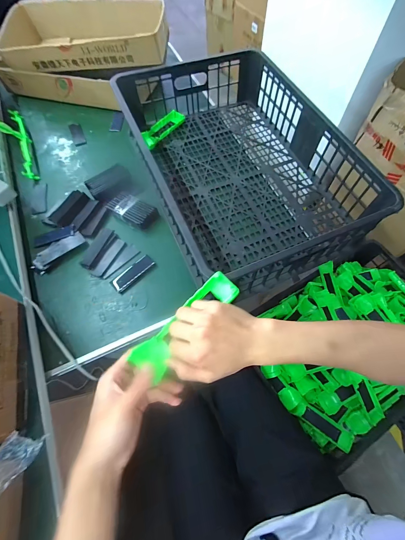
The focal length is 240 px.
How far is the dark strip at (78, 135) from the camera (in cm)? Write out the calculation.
Opposite edges: (73, 123), (80, 146)
Real size ≈ 6.7 cm
Size in the image = √((80 − 73)² + (146 − 123)²) = 24 px
Depth = focal length × real size / size in the image = 240 × 6.7 / 24 = 67.0 cm
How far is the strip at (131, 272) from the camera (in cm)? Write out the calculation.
Opposite edges: (115, 289), (152, 258)
Real size ≈ 9.8 cm
Size in the image = √((152 − 115)² + (289 − 258)²) = 48 px
Depth = focal length × real size / size in the image = 240 × 9.8 / 48 = 49.0 cm
